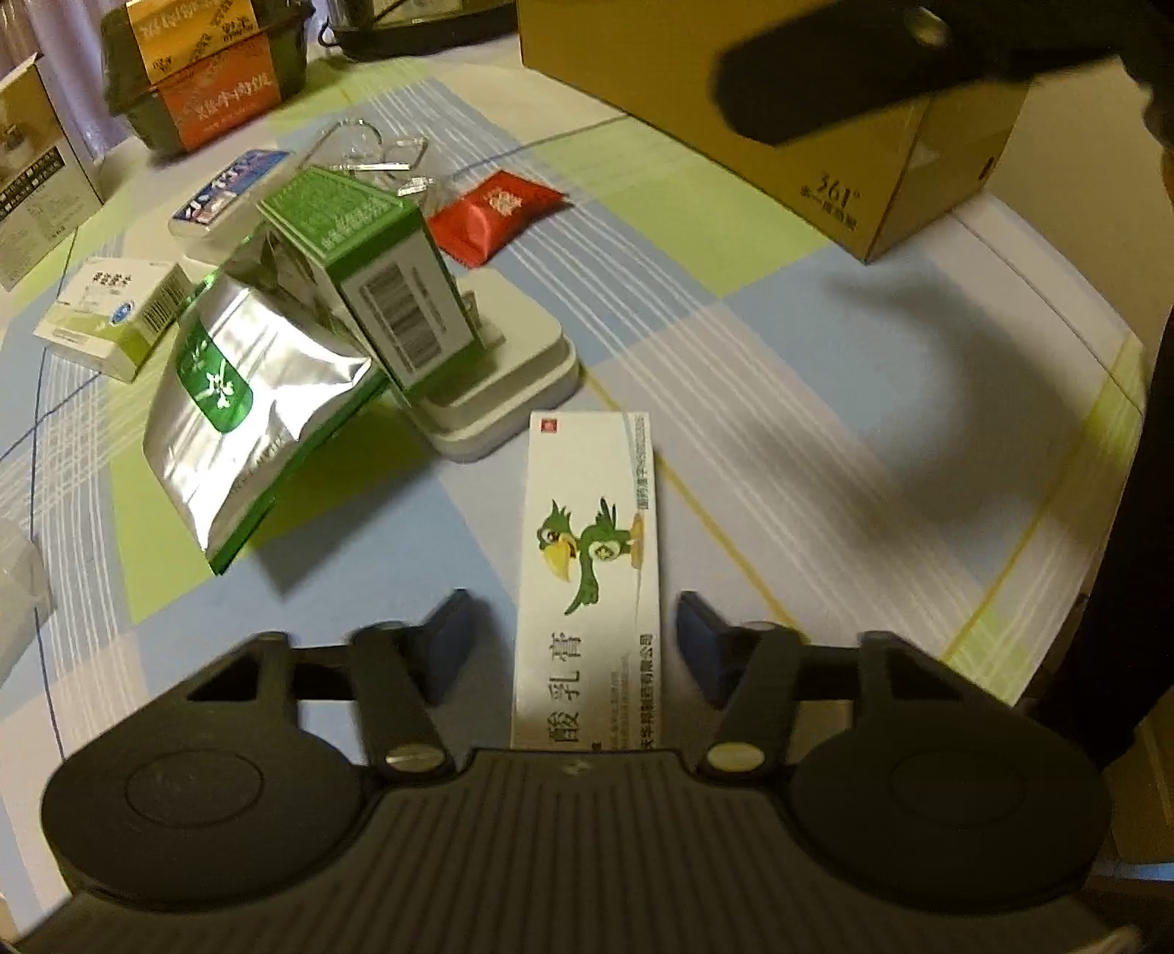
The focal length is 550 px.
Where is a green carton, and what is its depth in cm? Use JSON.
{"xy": [382, 271], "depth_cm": 12.9}
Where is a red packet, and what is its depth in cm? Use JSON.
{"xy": [492, 209], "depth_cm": 24.7}
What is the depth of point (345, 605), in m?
0.171
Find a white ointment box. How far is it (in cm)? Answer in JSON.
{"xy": [591, 580], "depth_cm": 14.6}
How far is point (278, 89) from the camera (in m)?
0.350
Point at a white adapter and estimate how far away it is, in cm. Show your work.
Position in the image: (507, 381)
Endpoints: (411, 420), (547, 311)
Span in pixels = √((547 − 411)² + (420 − 311)²) = 174 px
Actual span ≈ 6.2 cm
Distance from the camera = focal length × actual span ÷ span in pixels = 550 × 6.2 ÷ 174 = 19.6 cm
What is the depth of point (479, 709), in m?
0.155
